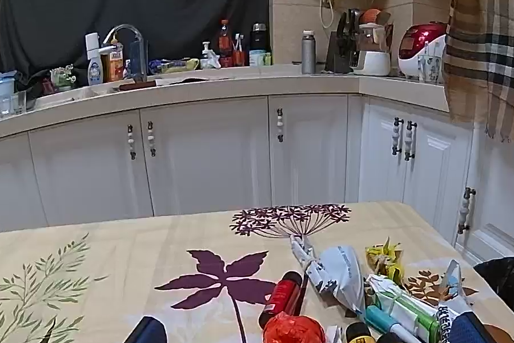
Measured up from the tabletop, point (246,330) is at 0 cm.
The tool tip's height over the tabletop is 12 cm.
